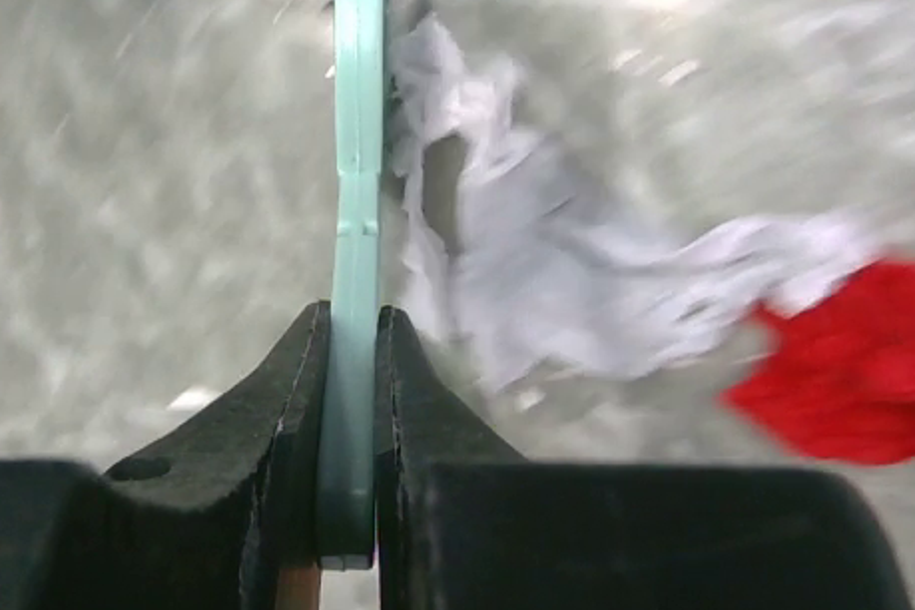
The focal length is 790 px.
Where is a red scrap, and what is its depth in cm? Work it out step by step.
Position in the image: (884, 373)
Opposite edges: (866, 268), (866, 463)
Size in pixels = 463 - 268 = 195 px
Actual size ≈ 6.2 cm
Distance = focal length × actual size / size in pixels = 790 × 6.2 / 195 = 25.1 cm
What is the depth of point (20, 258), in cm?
34.2
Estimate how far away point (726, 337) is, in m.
0.27
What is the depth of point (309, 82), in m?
0.29
